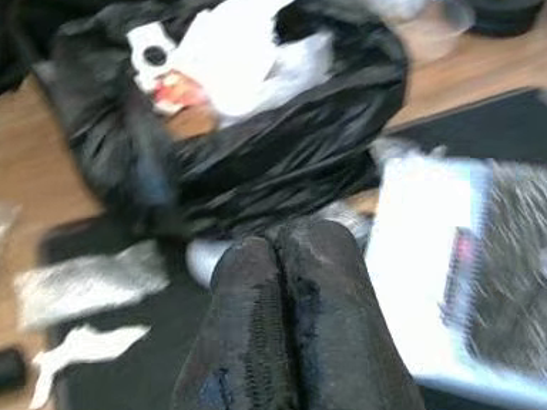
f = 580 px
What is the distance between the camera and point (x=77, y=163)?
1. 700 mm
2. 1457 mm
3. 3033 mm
1
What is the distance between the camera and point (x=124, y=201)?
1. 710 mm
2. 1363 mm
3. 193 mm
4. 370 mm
1
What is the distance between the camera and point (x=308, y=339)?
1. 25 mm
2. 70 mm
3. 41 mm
2
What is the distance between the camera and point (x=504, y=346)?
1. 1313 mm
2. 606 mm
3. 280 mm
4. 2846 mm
2
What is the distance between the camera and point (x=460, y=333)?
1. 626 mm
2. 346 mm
1
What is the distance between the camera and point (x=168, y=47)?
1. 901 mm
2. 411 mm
1
